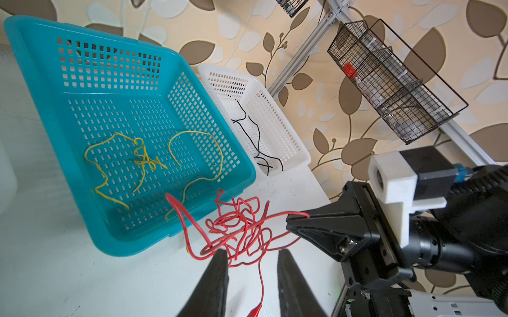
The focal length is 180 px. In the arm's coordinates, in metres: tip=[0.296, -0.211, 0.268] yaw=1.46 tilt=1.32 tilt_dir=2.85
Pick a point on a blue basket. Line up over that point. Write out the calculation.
Blue basket: at (106, 83)
Where the gripper would land: (143, 316)
Offset right in the picture ≈ -0.212 m
Offset up in the picture ≈ 0.324 m
Picture right, in the arm's axes = (cos(yaw), sin(yaw)) = (cos(1.46), sin(1.46)) = (0.111, 0.994)
Picture up, in the arm's axes = (-sin(yaw), cos(yaw)) = (-0.994, 0.111)
Move = offset right · picture right + offset up · picture up = -0.212 · (0.111, 0.994) + 0.324 · (-0.994, 0.111) = (-0.346, -0.175) m
Goal = tip + move = (0.296, -0.211) + (-0.346, -0.175) = (-0.050, -0.386) m
Distance to move = √((-0.346)² + (-0.175)²) = 0.388 m
Lined up to begin with (within 0.02 m)? 0.388 ≥ 0.02, so no
